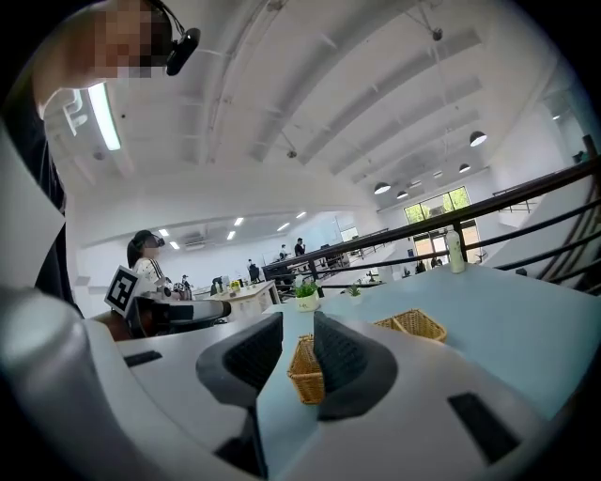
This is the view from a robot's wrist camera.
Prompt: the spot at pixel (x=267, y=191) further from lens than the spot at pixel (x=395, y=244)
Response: No.

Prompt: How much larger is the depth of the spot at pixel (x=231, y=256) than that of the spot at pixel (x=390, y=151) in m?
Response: 1.73

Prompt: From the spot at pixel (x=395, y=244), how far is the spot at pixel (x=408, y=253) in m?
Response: 0.71

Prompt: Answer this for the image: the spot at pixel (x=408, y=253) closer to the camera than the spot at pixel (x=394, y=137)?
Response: No.

